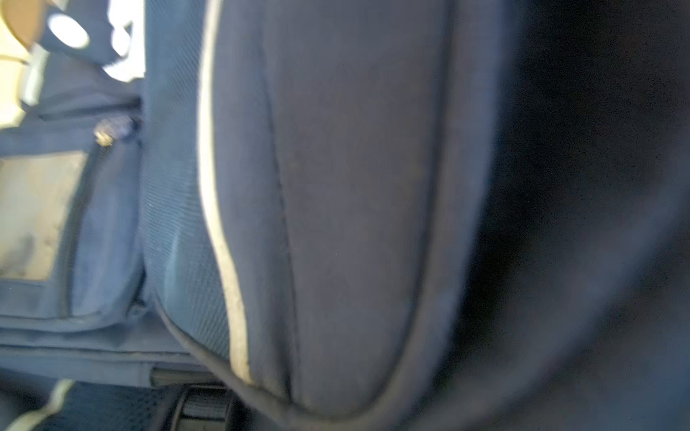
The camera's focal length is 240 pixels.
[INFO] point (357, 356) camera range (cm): 6.5
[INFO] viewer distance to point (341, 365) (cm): 6.6
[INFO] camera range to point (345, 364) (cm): 6.5
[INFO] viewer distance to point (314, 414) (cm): 6.3
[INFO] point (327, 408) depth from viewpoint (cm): 6.3
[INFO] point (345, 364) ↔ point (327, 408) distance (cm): 1.1
